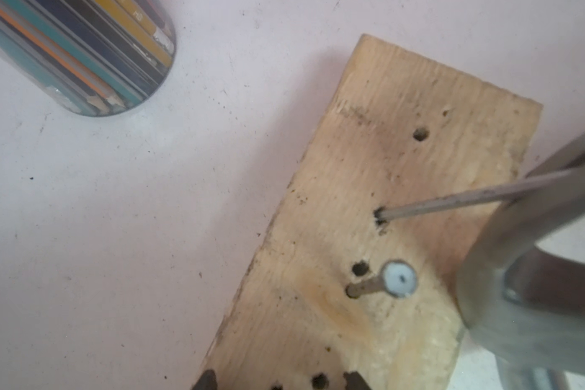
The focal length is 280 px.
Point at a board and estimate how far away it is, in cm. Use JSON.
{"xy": [423, 133], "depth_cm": 11.4}
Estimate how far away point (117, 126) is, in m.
0.16
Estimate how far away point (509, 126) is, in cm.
11.1
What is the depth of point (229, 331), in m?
0.10
